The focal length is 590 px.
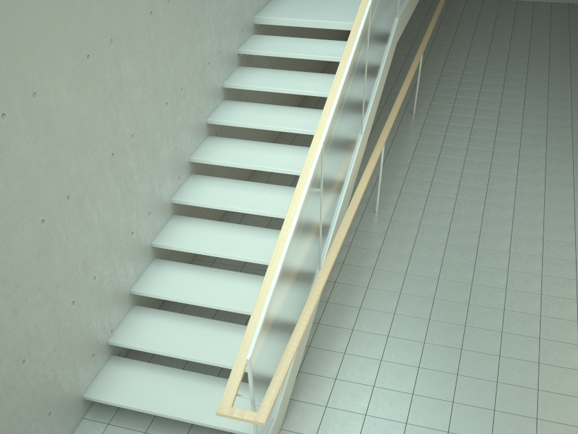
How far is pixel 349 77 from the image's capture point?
501cm

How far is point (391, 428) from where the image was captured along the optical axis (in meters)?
4.28

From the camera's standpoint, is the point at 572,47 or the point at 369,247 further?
the point at 572,47

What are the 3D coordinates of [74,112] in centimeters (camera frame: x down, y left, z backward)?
(-65, 141, -426)

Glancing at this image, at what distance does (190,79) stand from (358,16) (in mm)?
1541

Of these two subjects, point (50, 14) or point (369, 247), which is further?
point (369, 247)

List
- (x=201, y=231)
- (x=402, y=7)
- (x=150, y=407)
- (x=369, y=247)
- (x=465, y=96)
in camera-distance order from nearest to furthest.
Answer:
(x=150, y=407) < (x=201, y=231) < (x=369, y=247) < (x=402, y=7) < (x=465, y=96)

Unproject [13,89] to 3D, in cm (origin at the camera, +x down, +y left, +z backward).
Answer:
(-68, 155, -370)

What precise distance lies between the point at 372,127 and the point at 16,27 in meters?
5.79

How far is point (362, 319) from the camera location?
5.41 metres

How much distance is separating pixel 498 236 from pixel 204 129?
324 centimetres

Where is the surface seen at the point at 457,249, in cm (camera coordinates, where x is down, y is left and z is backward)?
(33, -176, -634)

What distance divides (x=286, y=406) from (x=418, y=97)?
645cm

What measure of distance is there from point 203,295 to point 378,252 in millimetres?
2141

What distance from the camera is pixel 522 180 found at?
753cm

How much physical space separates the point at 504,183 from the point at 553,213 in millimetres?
779

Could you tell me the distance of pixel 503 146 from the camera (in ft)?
27.2

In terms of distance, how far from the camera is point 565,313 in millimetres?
5420

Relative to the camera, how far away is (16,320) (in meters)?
3.71

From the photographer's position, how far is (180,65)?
573 centimetres

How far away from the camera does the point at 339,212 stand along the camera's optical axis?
17.5 ft

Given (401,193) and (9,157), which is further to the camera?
(401,193)

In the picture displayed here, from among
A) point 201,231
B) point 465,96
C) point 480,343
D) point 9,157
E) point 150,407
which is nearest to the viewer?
point 9,157
